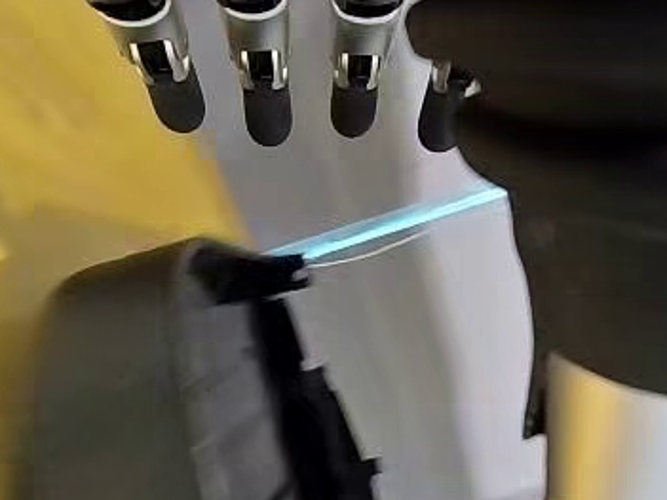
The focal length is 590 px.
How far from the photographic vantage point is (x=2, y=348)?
0.14 metres

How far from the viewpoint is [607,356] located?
0.07m

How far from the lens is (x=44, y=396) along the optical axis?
0.391 ft

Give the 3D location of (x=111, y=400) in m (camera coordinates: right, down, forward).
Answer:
(-0.045, 0.031, 0.117)

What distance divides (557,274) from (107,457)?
3.58 inches

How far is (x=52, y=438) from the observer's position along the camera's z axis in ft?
0.38

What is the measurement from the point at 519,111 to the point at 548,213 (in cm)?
1.1

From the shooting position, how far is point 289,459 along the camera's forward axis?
0.21 meters

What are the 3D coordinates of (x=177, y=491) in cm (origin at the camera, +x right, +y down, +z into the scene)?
(-2.9, 4.5, 10.8)

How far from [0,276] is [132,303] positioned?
0.146 ft

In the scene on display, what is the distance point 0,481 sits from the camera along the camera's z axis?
0.397 feet

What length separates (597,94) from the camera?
0.176 ft

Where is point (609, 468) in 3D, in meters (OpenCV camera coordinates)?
(0.033, 0.026, 0.073)

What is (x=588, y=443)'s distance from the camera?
74mm

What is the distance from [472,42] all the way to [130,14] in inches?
3.77

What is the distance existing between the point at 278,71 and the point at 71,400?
4.31 inches

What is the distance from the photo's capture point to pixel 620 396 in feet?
0.22
